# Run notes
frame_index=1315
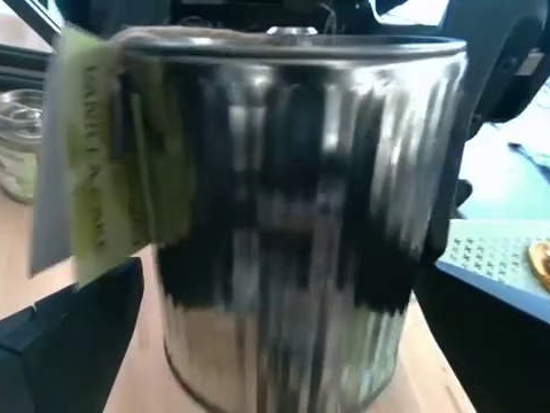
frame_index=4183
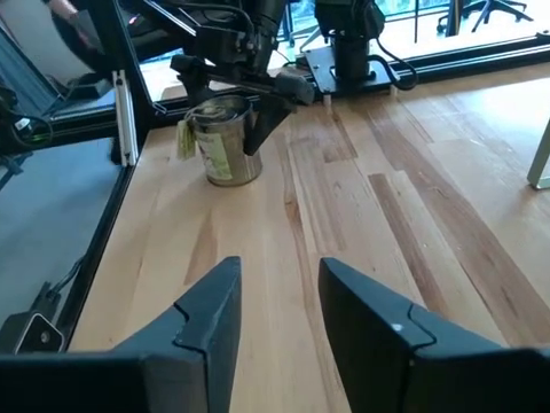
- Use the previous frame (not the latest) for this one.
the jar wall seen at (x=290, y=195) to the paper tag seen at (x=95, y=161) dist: 3.9 centimetres
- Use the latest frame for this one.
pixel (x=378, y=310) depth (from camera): 7.3 centimetres
